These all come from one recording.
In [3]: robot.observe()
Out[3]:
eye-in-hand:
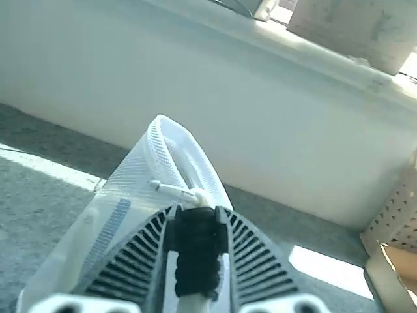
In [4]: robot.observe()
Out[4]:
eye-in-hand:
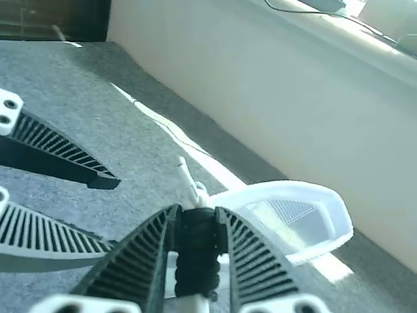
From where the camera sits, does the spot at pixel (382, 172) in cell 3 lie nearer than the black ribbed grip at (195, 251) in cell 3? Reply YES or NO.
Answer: NO
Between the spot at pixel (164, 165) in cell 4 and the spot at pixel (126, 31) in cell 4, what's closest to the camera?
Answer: spot at pixel (164, 165) in cell 4
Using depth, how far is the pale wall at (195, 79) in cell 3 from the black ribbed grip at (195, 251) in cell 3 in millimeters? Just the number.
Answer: 369
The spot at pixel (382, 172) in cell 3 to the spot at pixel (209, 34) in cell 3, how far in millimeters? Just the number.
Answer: 358
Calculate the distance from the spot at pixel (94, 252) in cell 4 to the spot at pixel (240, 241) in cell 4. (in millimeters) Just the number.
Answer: 83
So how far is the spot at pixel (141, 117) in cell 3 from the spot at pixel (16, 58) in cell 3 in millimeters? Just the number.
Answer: 210
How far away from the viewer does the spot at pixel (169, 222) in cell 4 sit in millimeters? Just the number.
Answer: 116
